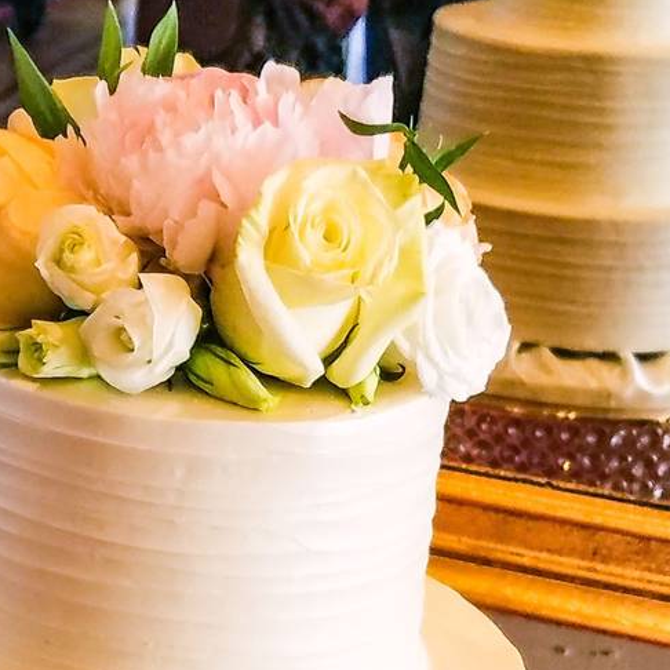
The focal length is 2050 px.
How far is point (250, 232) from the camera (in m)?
0.58
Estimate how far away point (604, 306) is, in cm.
83.4
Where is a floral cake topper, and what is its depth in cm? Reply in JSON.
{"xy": [208, 233], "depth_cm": 59.5}
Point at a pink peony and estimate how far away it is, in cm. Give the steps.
Position in the image: (212, 149)
Opposite edges: (66, 182), (392, 99)
Span in the image = √((392 − 66)² + (182 − 99)²) = 336 px
Physical span ≈ 10.0 cm
Distance = focal length × physical span / span in the image = 2050 × 10.0 / 336 = 61.0 cm
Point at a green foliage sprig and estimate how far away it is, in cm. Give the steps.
Position in the image: (419, 159)
Opposite edges: (339, 113), (461, 206)
Span in the image = √((461 − 339)² + (206 − 113)²) = 153 px
Physical span ≈ 4.5 cm
Distance = focal length × physical span / span in the image = 2050 × 4.5 / 153 = 60.3 cm
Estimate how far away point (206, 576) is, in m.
0.61
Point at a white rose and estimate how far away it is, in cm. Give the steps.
Position in the image: (323, 272)
Opposite edges: (257, 368), (394, 167)
Span in the image = √((394 − 257)² + (368 − 167)²) = 243 px
Physical span ≈ 7.0 cm
Distance = focal length × physical span / span in the image = 2050 × 7.0 / 243 = 59.1 cm
